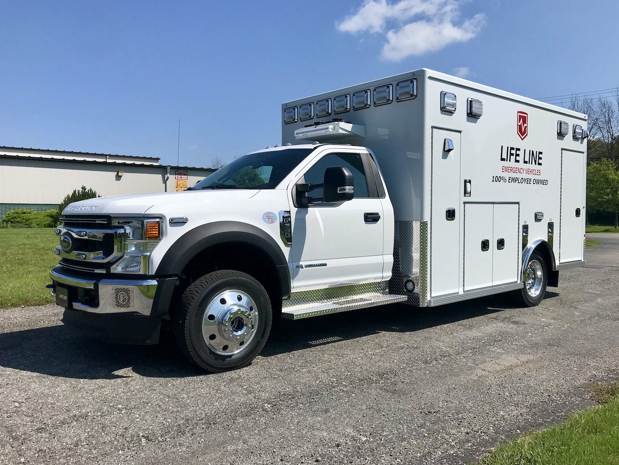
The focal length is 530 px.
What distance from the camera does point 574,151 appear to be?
29.0 feet

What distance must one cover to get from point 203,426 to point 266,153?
339cm

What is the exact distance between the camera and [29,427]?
361cm

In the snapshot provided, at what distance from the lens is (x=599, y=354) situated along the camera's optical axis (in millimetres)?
5623

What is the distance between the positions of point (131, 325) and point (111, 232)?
0.80m

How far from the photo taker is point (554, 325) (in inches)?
275

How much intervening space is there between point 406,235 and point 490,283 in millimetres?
1735

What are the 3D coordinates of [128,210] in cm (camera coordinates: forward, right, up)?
(445, -150, 19)

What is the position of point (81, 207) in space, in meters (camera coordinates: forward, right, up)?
(4.88, -2.08, 0.23)

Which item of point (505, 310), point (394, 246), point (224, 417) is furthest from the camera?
point (505, 310)

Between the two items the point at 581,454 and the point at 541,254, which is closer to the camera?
the point at 581,454

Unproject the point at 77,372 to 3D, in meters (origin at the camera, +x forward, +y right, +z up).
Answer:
(4.75, -2.06, -1.24)

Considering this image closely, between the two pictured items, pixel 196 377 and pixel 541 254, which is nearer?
pixel 196 377

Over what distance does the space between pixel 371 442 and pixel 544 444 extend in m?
1.06

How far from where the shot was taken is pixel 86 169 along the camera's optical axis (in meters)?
39.6

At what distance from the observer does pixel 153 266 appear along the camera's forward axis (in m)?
4.40

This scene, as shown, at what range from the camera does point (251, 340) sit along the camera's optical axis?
16.1ft

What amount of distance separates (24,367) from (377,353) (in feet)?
11.0

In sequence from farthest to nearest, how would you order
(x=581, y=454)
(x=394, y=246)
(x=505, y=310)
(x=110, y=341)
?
(x=505, y=310) → (x=394, y=246) → (x=110, y=341) → (x=581, y=454)

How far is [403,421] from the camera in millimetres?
3817

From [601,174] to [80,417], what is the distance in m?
45.0

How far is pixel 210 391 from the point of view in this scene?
435 centimetres

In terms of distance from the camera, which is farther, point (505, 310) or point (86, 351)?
point (505, 310)
